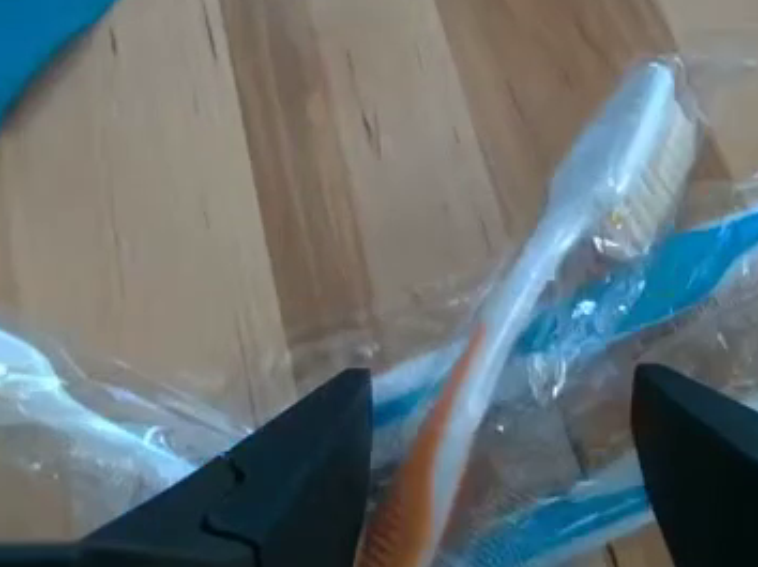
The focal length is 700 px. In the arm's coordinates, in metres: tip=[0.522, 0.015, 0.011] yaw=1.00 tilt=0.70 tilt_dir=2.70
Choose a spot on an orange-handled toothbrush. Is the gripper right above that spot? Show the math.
Orange-handled toothbrush: pixel (553, 262)
Where the gripper would land: (515, 389)
Error right in the image: about 0.006 m
Error up in the image: about 0.017 m
Image right, in the arm's axes = (cos(yaw), sin(yaw)) = (cos(1.00), sin(1.00)) = (0.540, 0.841)
Image up, in the arm's axes = (-sin(yaw), cos(yaw)) = (-0.841, 0.540)
Move = error right * image right + error up * image up = 0.006 * (0.540, 0.841) + 0.017 * (-0.841, 0.540) = (-0.011, 0.014) m
New position = tip + move = (0.522, 0.015) + (-0.011, 0.014) = (0.511, 0.029) m
Distance to move = sqrt((-0.011)^2 + 0.014^2) = 0.018 m
Lined up (within 0.02 m)? 0.018 < 0.02, so yes
